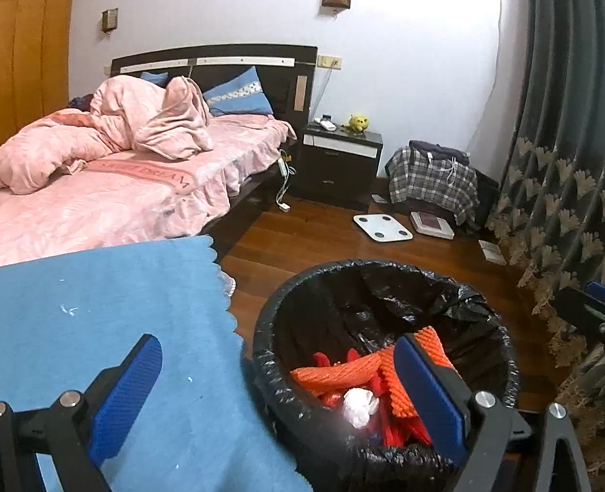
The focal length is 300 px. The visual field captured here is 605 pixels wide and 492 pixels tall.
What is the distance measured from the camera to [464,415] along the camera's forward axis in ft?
0.209

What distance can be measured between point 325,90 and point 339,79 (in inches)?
5.32

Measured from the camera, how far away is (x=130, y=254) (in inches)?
16.58

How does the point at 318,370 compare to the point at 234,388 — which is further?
the point at 318,370

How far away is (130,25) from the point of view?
1.846 meters

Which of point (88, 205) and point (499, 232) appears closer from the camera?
point (88, 205)

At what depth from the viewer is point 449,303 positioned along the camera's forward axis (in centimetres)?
41.2

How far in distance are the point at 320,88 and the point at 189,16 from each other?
1.284 m

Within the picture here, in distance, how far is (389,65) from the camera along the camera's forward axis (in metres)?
1.722

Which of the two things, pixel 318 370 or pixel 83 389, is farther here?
pixel 318 370

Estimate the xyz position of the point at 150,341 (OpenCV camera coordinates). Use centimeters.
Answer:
(-5.8, 3.6, 10.0)

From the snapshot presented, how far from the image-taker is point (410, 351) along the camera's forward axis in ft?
0.329

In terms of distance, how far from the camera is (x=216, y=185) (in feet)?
3.561

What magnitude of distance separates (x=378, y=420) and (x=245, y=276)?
954 mm

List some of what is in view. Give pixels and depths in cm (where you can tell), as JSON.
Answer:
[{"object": "blue cloth", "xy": [58, 352], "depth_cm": 24.4}, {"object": "white paper wad", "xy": [358, 405], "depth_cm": 34.5}, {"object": "dark nightstand", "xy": [341, 163], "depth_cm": 176.6}, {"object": "patterned curtain", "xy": [591, 158]}, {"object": "white scale", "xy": [383, 227], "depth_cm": 172.7}, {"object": "plaid bag", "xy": [431, 178], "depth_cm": 176.8}]

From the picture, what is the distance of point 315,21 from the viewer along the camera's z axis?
5.472 ft

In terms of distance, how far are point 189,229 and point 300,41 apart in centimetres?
167.9

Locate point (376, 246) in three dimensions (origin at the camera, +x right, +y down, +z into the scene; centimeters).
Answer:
(39.8, -0.2, 156.5)
